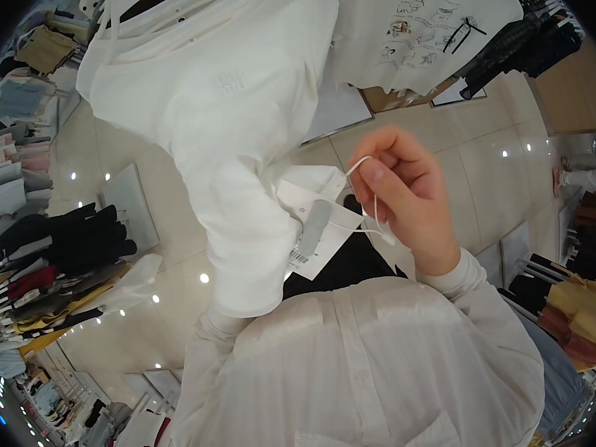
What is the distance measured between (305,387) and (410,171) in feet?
0.64

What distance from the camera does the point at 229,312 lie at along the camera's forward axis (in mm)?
216

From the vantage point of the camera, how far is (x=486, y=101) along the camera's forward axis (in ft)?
3.68

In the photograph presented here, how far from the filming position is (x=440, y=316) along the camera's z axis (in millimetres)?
189

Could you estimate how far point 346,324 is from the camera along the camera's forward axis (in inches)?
8.60

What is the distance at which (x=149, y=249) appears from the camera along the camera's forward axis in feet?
4.66

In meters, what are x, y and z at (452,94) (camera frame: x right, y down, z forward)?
(1.061, -0.908, 1.125)

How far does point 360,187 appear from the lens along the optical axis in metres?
0.15

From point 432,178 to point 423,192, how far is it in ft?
0.04

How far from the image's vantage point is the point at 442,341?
16.6 cm

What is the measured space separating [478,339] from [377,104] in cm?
125.8

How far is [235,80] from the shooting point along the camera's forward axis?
28.5cm

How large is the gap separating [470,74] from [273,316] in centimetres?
107.5

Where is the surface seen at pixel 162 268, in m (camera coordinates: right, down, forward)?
(-0.989, 0.317, 1.441)

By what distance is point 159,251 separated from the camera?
1.42 meters

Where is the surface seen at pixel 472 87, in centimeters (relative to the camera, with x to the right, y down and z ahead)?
(71.8, -57.9, 61.2)
